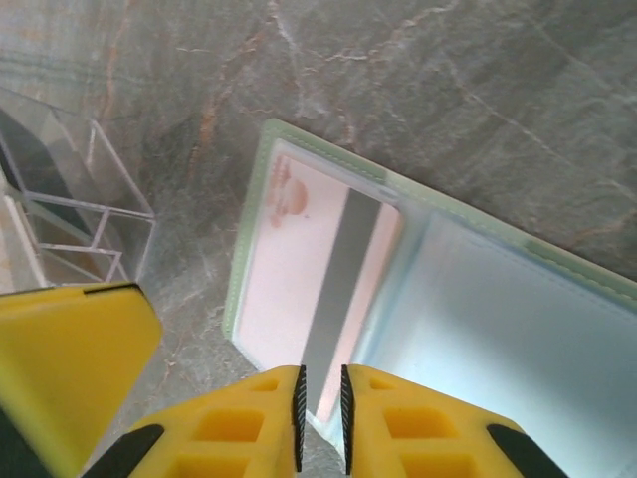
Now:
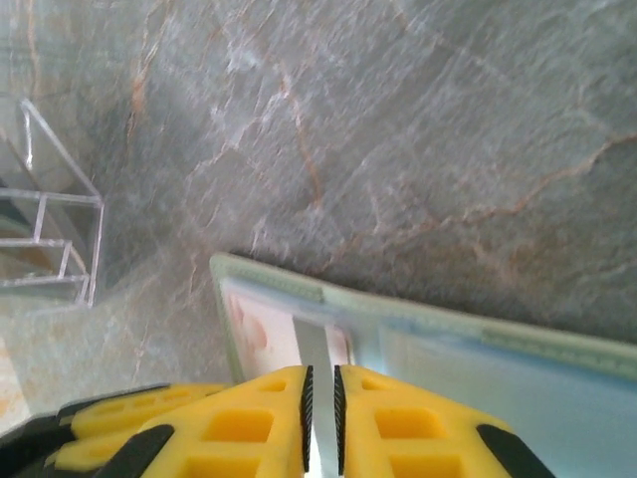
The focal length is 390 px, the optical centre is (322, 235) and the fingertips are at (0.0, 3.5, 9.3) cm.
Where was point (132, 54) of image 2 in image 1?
[207, 92]
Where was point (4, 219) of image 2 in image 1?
[68, 226]
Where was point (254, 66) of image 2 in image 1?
[321, 114]
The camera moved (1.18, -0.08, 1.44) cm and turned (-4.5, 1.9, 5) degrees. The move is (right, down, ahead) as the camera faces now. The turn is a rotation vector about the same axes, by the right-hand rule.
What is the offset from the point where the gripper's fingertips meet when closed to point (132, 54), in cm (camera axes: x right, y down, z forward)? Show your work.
Same point in image 1: (207, 92)
Lens distortion: small
With the camera's turn undone = (207, 92) rotated by (4.5, -1.9, -5) degrees = (175, 66)
Parallax in x = 175 - 132 = 43 px
Pixels from centre = 175 - 322 = -147 px
Depth = (focal length * move right - pixels from centre * move ahead) / parallax = (390 * 1.18 - (-147) * 1.44) / 43 = (460.2 - (-211.68)) / 43 = 671.88 / 43 = 15.6 cm
Right of the camera = (x - centre x) * depth / focal length = (132 - 322) * 15.6 / 390 = -7.6 cm
Down from the camera = (y - centre y) * depth / focal length = (54 - 235) * 15.6 / 390 = -7.2 cm
Offset = (right, down, depth) - fingertips = (-7.6, -7.2, 15.6) - (0.0, 3.5, 9.3) = (-7.6, -10.7, 6.3) cm
Between the fingers? no
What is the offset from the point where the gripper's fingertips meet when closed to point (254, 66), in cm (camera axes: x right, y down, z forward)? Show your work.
Same point in image 1: (321, 114)
Lens distortion: small
With the camera's turn undone = (321, 114) rotated by (4.5, -1.9, -5) degrees = (296, 81)
Parallax in x = 296 - 254 = 42 px
Pixels from centre = 296 - 322 = -26 px
Depth = (focal length * move right - pixels from centre * move ahead) / parallax = (390 * 1.18 - (-26) * 1.44) / 42 = (460.2 - (-37.44)) / 42 = 497.64 / 42 = 11.8 cm
Right of the camera = (x - centre x) * depth / focal length = (254 - 322) * 11.8 / 390 = -2.1 cm
Down from the camera = (y - centre y) * depth / focal length = (66 - 235) * 11.8 / 390 = -5.1 cm
Offset = (right, down, depth) - fingertips = (-2.1, -5.1, 11.8) - (0.0, 3.5, 9.3) = (-2.1, -8.6, 2.5) cm
Between the fingers? no
